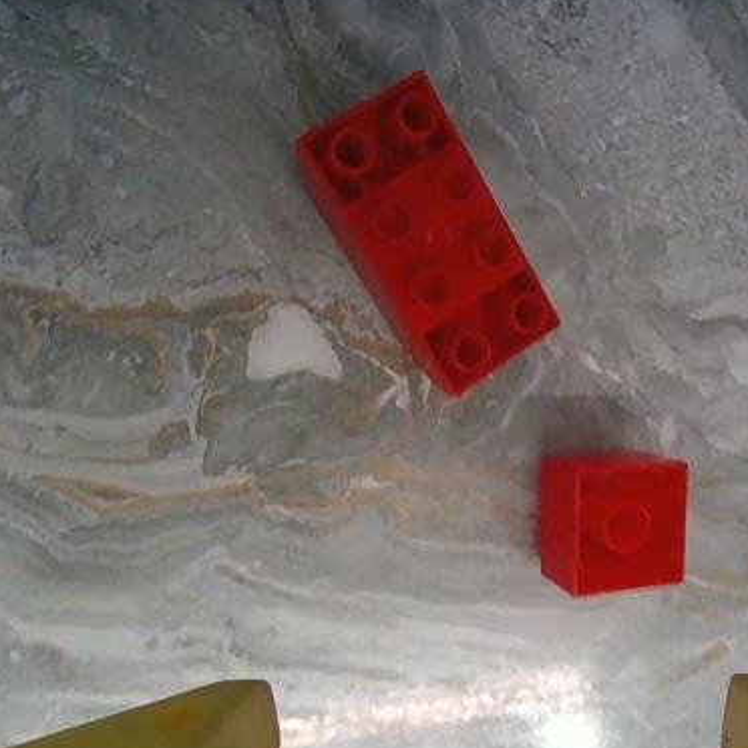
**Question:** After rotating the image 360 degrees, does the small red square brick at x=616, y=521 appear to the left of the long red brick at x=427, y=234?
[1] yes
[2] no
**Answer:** [2]

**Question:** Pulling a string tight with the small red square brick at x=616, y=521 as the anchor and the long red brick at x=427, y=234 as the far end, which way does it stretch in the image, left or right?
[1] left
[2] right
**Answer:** [1]

